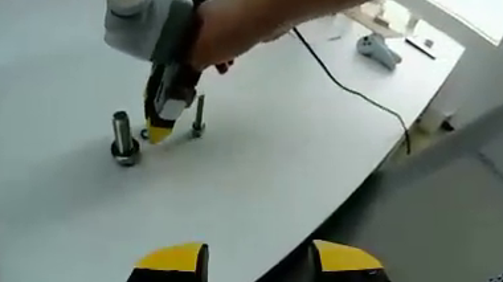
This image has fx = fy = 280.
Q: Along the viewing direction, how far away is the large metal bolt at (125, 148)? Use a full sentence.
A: The range from the camera to the large metal bolt at (125, 148) is 30.3 centimetres.
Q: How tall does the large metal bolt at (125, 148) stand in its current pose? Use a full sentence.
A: The large metal bolt at (125, 148) stands 6.5 centimetres high.
